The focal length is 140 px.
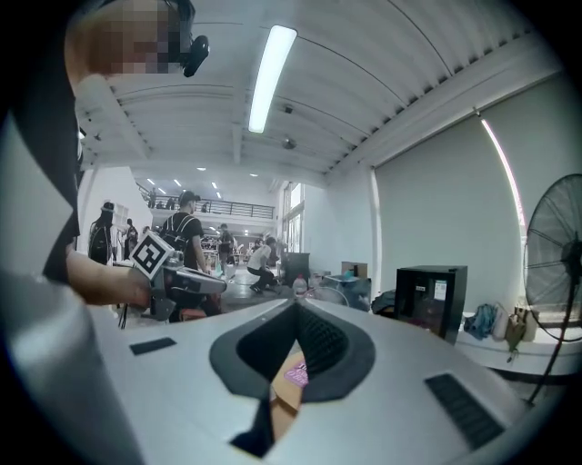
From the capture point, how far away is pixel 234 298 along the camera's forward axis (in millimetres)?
2226

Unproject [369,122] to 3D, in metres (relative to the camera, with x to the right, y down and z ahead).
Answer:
(1.063, -1.575, 1.540)

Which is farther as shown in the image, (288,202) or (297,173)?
(288,202)

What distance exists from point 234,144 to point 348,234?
8.043 feet

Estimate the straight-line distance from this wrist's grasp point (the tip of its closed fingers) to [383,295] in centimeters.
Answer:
178.8

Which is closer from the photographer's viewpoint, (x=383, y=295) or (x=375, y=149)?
(x=383, y=295)

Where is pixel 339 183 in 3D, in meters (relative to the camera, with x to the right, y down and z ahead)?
(0.913, -0.980, 2.751)

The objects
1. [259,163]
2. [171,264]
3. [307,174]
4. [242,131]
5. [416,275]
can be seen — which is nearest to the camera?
[171,264]

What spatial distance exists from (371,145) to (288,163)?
162.8cm

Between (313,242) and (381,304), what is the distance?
244.3 cm

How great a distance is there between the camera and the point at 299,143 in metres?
2.126

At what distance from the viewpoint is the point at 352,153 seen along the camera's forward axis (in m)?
2.237

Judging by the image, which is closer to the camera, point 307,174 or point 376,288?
point 376,288

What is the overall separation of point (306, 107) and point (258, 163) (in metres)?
1.437

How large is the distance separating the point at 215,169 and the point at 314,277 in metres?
2.858

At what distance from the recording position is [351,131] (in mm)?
1770

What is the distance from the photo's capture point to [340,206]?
8.716 ft

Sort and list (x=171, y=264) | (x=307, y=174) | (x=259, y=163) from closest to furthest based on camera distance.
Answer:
(x=171, y=264) < (x=259, y=163) < (x=307, y=174)

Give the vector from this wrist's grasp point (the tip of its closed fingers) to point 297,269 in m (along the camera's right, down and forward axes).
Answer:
(0.032, 0.812, 2.812)

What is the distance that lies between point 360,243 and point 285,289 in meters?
1.518

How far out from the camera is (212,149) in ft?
6.880

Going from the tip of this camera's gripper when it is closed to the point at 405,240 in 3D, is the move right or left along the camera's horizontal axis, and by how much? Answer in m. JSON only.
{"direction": "right", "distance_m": 1.456}

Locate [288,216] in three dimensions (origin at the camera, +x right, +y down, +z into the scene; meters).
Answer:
(-0.309, -0.520, 5.291)

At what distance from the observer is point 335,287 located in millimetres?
1690

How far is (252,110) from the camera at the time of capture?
44.52 inches

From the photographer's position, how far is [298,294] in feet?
7.655

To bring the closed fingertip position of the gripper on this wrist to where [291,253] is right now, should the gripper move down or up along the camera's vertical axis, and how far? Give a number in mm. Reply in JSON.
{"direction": "down", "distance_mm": 477}
